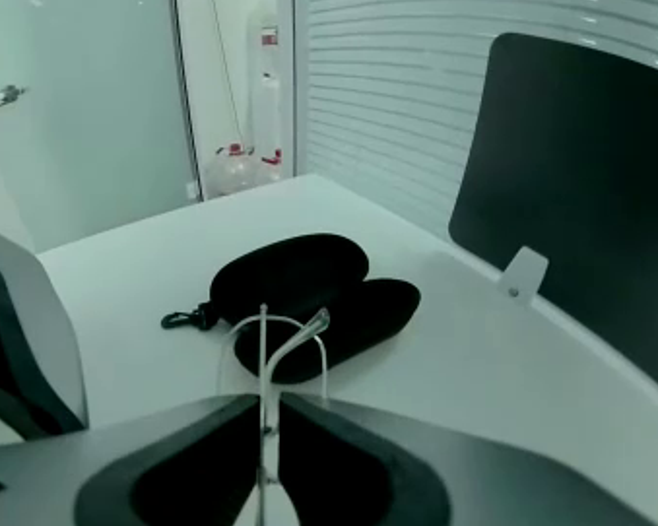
Looking through the camera, the spot at pixel [264, 16] is about 121.4 cm away.
The distance from the camera to the spot at pixel [459, 14] is 26.0 cm.
Of the spot at pixel [377, 72] and the spot at pixel [371, 348], the lower depth value goes to the spot at pixel [371, 348].
Between the spot at pixel [214, 171] and the spot at pixel [20, 235], the one that lies farther from the camera is the spot at pixel [214, 171].
Measured from the camera, the spot at pixel [33, 164] is 78.5 cm away.
